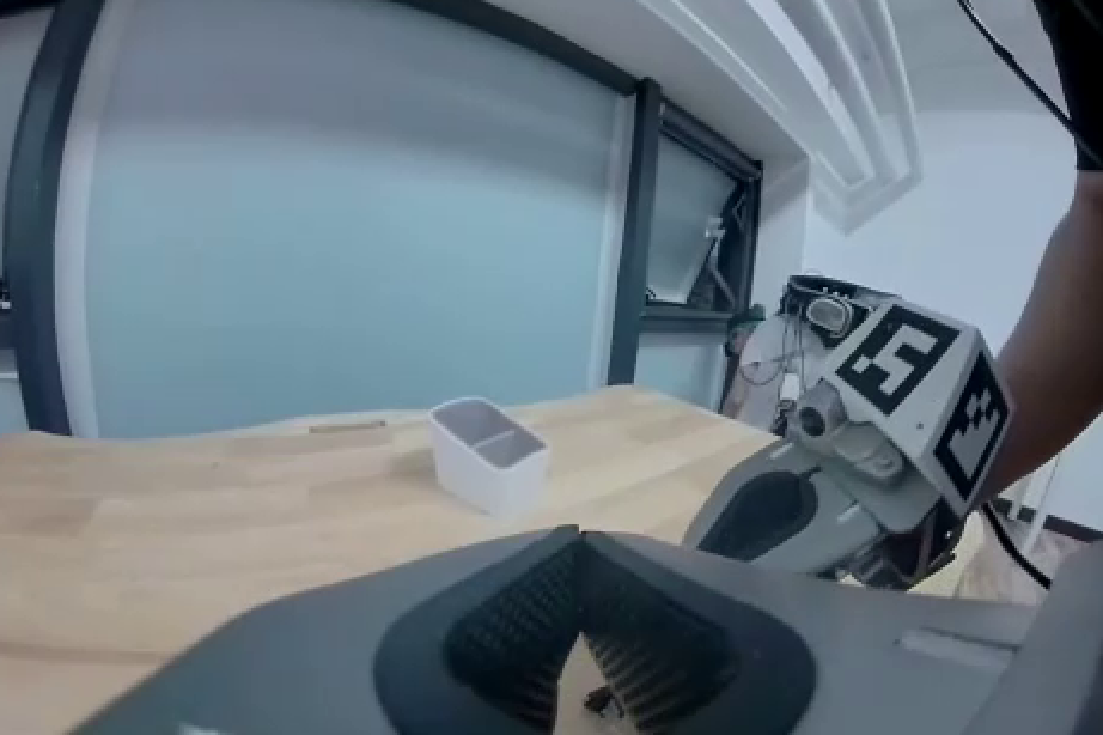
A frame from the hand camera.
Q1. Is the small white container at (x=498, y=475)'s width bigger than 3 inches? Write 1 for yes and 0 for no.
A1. 1

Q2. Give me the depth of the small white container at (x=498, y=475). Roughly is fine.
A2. Approximately 14 inches.

